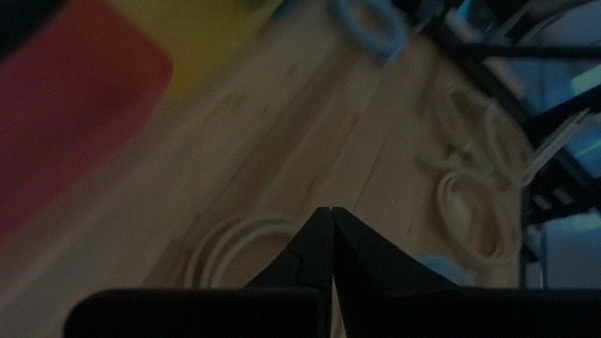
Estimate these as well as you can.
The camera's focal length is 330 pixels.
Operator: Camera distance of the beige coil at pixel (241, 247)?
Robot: I'd say 27.4 cm.
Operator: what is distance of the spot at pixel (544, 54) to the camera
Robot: Close to 54.1 cm.
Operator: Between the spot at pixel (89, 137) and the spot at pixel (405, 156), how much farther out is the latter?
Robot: It's 18.6 cm farther away.
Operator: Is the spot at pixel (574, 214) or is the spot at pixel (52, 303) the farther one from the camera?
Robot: The spot at pixel (574, 214).
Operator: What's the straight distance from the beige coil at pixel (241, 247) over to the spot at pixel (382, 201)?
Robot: Best guess: 18.1 cm.
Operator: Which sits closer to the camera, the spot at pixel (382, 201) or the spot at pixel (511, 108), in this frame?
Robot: It's the spot at pixel (382, 201).
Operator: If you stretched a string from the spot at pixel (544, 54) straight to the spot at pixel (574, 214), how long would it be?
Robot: Around 38.1 cm, point to point.
